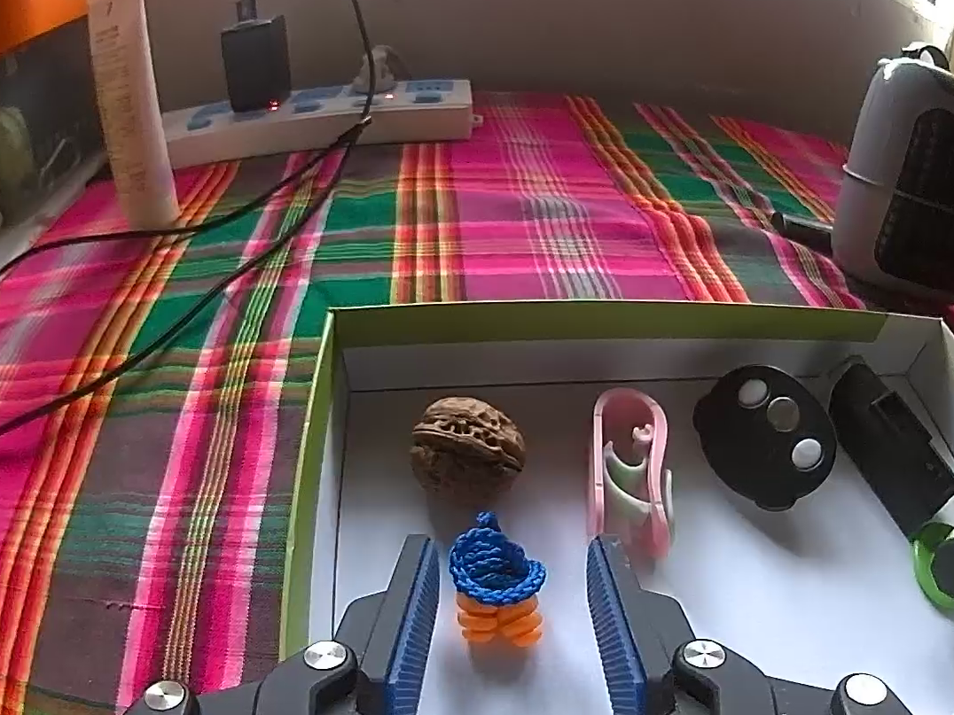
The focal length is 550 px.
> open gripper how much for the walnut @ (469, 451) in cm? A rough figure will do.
approximately 3 centimeters
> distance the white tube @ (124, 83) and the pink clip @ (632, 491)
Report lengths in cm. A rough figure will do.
approximately 30 centimeters
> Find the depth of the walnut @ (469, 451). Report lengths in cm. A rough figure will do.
approximately 14 centimeters
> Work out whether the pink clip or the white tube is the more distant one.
the white tube
